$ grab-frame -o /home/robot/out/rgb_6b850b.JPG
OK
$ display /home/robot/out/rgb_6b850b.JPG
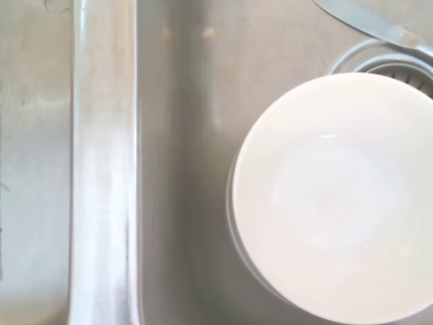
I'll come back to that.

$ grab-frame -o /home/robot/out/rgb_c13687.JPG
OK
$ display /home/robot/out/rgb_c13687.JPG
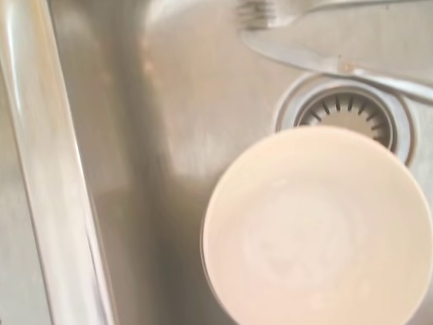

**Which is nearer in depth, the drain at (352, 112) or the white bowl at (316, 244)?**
The white bowl is closer to the camera.

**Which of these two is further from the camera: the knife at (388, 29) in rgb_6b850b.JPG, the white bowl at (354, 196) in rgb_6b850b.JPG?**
The knife, it's more distant.

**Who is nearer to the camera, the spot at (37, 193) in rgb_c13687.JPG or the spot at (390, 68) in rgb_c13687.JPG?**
Pretty sure it's the spot at (37, 193) in rgb_c13687.JPG.

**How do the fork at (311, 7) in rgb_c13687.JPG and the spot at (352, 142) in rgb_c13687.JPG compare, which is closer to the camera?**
The spot at (352, 142) in rgb_c13687.JPG is closer.

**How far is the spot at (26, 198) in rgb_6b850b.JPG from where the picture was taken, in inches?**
It's 16.4 in away.

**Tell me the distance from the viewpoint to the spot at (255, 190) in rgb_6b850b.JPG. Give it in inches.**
I'd say 12.8 in.

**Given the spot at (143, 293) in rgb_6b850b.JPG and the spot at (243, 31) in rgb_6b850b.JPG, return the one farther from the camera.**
the spot at (243, 31) in rgb_6b850b.JPG

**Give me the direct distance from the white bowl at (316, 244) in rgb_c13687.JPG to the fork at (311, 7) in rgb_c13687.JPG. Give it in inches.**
Roughly 8.3 in in a straight line.

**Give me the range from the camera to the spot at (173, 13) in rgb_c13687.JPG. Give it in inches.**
Approximately 17.7 in.

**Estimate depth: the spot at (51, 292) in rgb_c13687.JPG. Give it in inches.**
Approximately 9.5 in.

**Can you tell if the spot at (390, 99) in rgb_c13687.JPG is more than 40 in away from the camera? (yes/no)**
No

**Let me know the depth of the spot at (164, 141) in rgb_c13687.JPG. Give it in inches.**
17.3 in, roughly.

